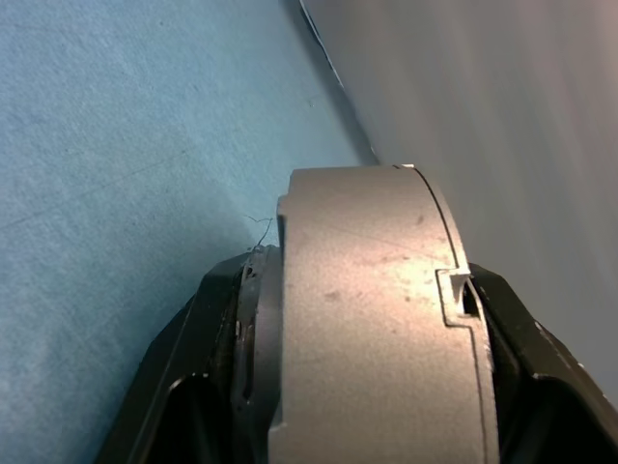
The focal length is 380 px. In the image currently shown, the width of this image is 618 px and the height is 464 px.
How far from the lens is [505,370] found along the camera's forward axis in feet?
0.21

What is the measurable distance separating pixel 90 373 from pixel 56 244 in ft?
0.09

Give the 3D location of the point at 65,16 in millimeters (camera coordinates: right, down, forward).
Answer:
(-70, -63, 107)

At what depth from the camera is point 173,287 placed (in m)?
0.10

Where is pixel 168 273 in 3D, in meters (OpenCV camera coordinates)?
(-0.036, 0.010, 0.097)

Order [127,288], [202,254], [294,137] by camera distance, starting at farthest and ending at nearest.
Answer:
[294,137] → [202,254] → [127,288]

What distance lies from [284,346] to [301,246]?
0.057 feet

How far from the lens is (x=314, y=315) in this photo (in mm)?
62

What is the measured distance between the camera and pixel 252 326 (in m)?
0.07

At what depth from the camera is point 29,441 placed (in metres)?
0.06

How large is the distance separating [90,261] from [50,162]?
2.5cm

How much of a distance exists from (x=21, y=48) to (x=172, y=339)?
0.08 m

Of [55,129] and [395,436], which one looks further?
[55,129]

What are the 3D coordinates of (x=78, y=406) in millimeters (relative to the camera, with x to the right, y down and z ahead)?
(-41, 31, 68)

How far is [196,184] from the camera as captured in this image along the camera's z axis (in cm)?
12.8

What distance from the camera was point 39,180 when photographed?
0.263 feet

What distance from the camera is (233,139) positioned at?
170mm

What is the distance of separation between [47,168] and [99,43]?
0.06 m

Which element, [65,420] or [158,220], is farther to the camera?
[158,220]

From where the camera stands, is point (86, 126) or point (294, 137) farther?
point (294, 137)

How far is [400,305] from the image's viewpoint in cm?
6.2

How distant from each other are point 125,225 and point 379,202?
62 mm

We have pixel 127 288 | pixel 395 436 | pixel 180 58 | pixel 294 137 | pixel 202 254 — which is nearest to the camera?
pixel 395 436
